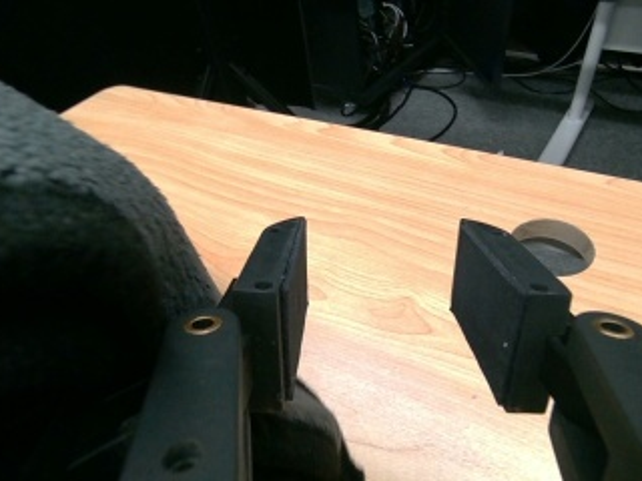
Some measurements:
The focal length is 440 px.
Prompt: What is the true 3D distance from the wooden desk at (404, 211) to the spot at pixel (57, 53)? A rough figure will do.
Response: 1102 mm

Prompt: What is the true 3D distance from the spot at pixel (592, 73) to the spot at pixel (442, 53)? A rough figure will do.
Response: 697 mm

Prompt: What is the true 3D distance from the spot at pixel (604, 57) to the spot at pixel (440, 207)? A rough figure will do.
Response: 1663 mm

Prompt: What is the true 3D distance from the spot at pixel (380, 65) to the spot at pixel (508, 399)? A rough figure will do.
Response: 1645 mm

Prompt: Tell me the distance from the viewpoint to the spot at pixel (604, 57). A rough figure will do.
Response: 1512 mm

